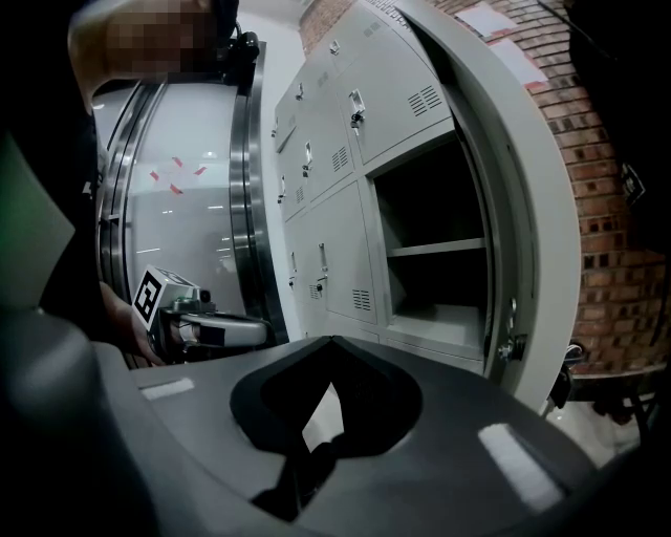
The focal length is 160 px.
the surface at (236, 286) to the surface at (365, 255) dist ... 88.5 cm
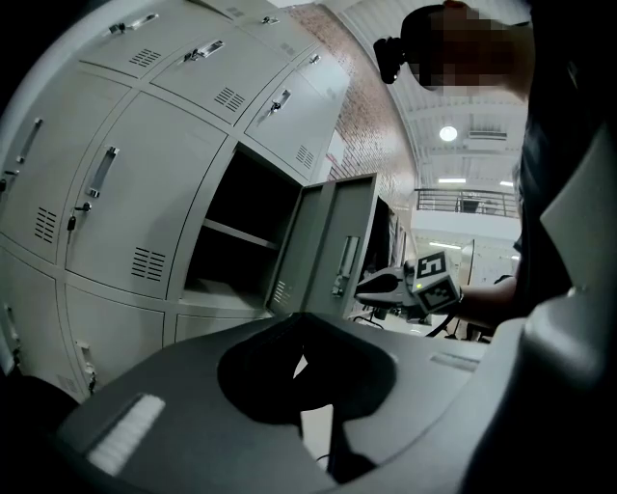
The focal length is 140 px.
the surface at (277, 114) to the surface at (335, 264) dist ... 46.1 cm
